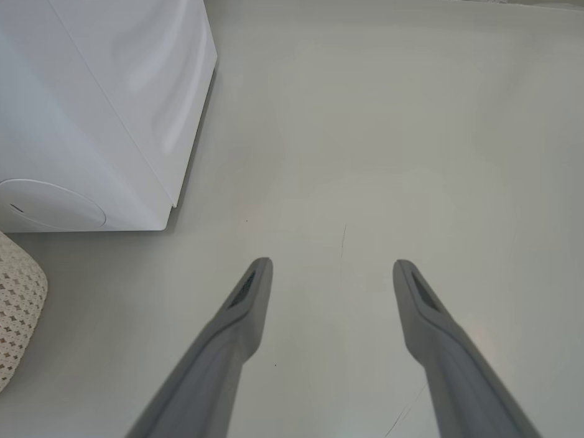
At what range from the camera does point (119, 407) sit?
0.308 metres

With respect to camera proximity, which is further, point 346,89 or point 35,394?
point 346,89

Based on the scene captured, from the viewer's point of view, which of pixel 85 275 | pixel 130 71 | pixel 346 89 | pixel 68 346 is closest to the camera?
pixel 130 71

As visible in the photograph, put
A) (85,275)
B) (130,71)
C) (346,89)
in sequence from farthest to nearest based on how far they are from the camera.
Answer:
(346,89) → (85,275) → (130,71)

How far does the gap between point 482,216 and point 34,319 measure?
545 millimetres

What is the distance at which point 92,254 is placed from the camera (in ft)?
1.324

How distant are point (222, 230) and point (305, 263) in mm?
118

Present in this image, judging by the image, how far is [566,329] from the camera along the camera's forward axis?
294mm

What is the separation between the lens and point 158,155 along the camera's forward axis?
0.371 m

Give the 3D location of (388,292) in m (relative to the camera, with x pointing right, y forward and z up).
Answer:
(0.109, 0.338, -0.084)

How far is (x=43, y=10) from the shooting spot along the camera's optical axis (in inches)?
8.32

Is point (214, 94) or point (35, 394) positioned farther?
point (214, 94)

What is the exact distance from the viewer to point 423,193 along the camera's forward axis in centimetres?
40.6

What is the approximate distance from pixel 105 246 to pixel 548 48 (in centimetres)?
88.5

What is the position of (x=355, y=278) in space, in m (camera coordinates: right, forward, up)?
(0.074, 0.352, -0.069)

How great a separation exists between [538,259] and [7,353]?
0.590m

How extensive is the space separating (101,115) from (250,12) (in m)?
0.576

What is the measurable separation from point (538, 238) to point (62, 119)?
51.0cm

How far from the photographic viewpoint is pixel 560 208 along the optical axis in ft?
1.229

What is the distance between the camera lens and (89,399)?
0.316 m

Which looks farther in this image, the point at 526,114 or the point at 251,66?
the point at 251,66

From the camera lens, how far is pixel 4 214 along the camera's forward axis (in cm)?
36.5

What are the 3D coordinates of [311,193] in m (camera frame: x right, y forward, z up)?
(0.027, 0.423, 0.036)
